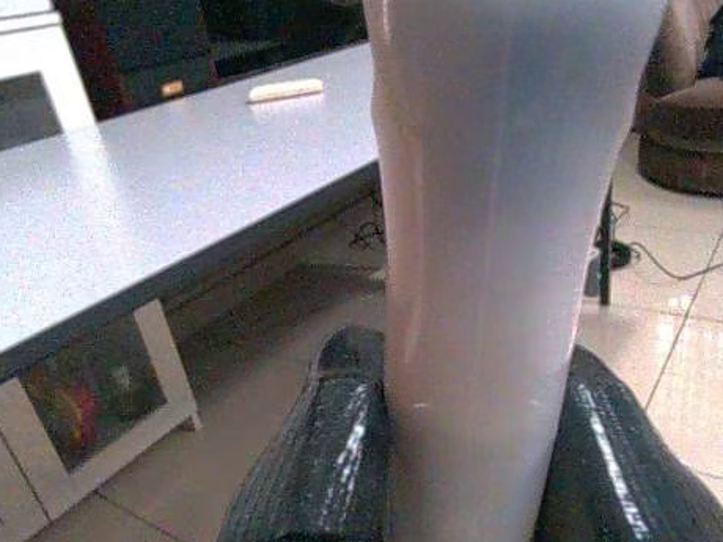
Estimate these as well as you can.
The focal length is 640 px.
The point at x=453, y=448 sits 0.068 m from the camera.
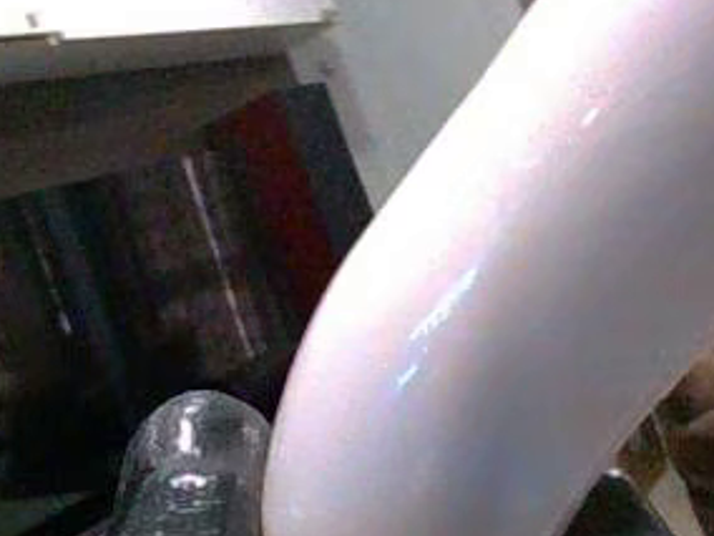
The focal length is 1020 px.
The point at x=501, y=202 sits 0.065 m from the camera.
